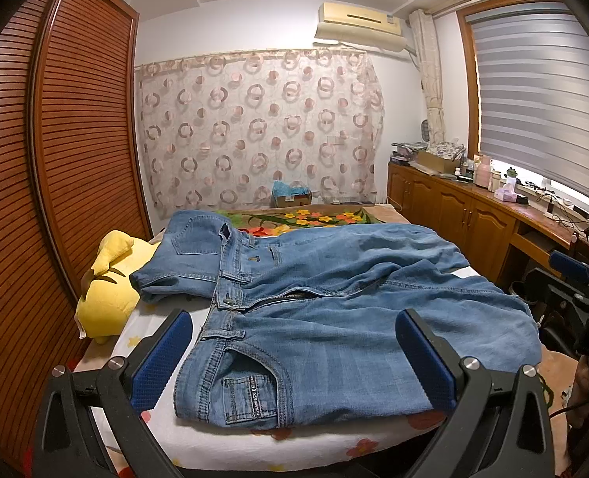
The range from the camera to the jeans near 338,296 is 34 centimeters.
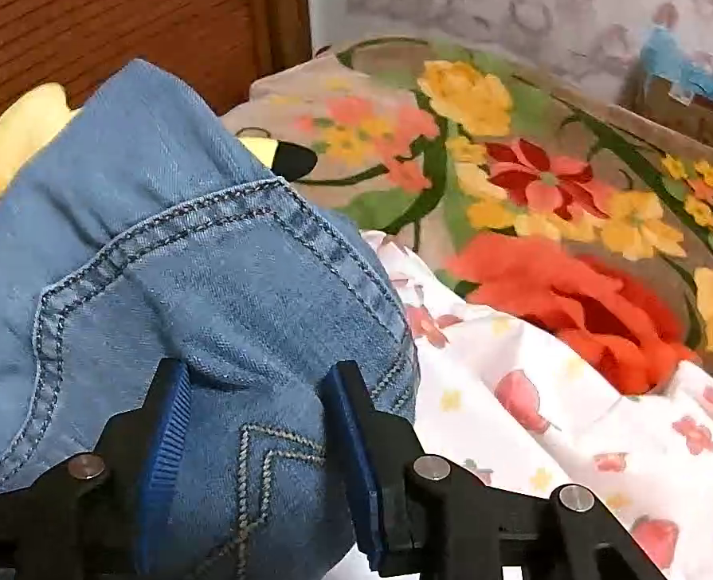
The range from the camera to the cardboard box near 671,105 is 111 centimeters.
